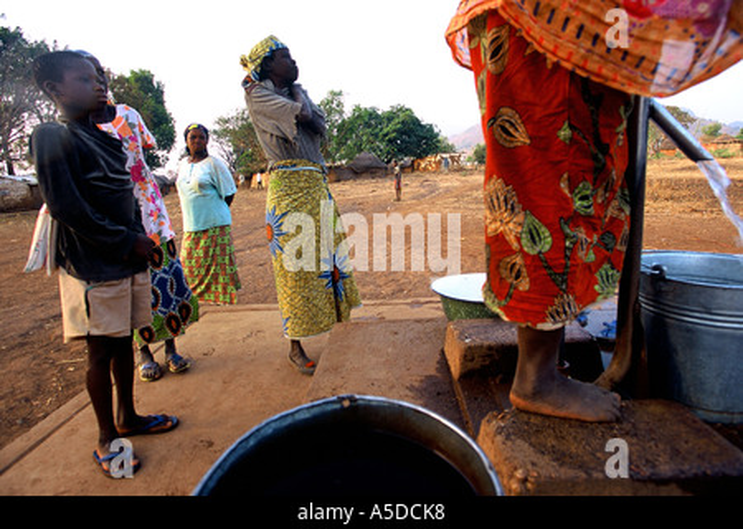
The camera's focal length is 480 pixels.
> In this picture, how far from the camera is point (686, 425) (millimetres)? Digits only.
1123
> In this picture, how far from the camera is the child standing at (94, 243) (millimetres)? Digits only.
1543
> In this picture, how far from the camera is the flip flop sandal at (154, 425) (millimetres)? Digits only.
1800
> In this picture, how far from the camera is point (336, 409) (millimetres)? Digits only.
955
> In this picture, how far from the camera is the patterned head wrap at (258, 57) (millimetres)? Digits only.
2094
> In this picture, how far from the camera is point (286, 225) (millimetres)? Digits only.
2211
